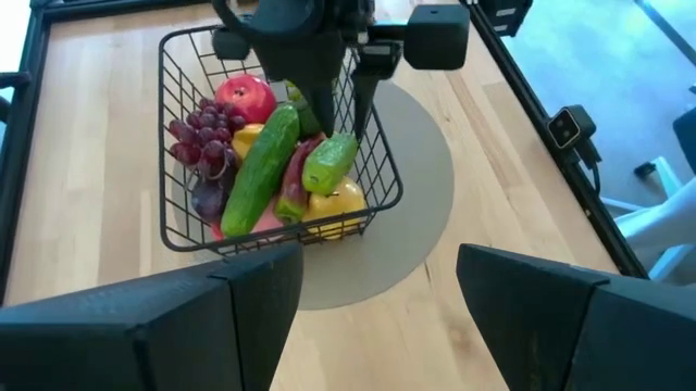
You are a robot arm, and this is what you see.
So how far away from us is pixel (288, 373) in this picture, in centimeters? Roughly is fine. 37cm
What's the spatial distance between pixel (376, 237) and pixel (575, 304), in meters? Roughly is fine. 0.37m
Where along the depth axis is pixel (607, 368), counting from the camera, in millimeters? 60mm
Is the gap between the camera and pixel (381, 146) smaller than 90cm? yes
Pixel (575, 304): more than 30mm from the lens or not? yes
